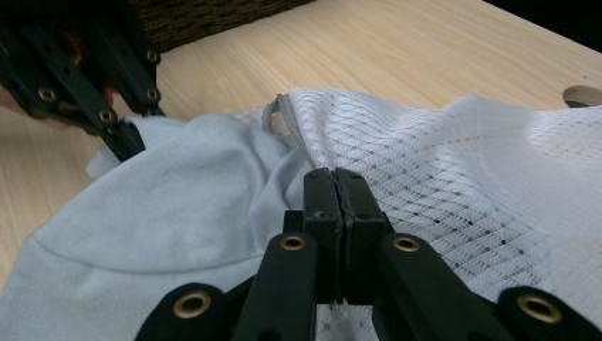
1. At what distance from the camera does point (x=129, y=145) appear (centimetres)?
16.1 cm
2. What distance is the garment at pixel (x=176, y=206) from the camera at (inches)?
7.1 in
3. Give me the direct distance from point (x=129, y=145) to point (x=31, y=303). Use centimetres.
10.5 cm
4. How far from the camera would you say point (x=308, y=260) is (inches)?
2.5 in
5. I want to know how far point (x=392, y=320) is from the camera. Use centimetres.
6.7 cm
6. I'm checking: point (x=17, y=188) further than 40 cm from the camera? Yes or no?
no
